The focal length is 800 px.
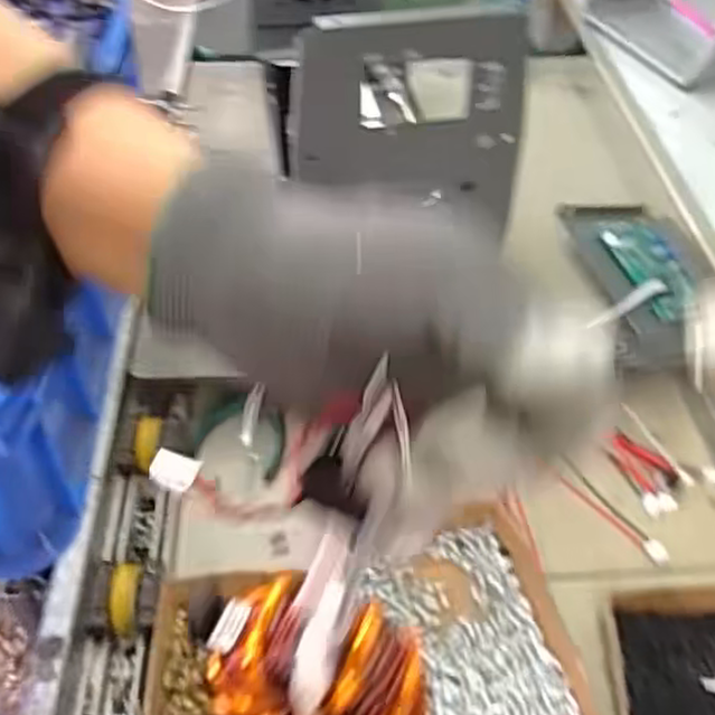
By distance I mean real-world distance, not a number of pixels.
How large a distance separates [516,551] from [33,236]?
0.533 metres

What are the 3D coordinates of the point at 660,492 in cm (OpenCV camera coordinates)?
(28.0, 12.0, 75.4)

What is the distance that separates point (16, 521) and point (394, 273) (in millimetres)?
460

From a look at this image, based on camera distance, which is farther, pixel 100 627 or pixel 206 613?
pixel 100 627

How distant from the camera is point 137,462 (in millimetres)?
728

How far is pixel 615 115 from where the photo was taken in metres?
1.061

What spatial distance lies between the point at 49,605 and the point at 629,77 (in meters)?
0.989

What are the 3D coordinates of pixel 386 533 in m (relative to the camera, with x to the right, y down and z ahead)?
(0.008, 0.047, 0.228)

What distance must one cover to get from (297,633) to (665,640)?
1.490 ft

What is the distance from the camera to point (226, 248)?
0.748 feet

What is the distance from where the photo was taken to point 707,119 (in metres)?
1.050

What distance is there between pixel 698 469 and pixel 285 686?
1.913 ft

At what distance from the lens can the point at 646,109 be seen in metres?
1.063

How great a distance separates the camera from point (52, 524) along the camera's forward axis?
0.624 meters

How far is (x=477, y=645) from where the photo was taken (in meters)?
0.656

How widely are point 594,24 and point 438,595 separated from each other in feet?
3.097

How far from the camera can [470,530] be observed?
0.715 meters

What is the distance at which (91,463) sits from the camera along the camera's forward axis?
67.6 centimetres

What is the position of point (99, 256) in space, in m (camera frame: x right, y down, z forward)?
(-0.085, -0.034, 0.259)
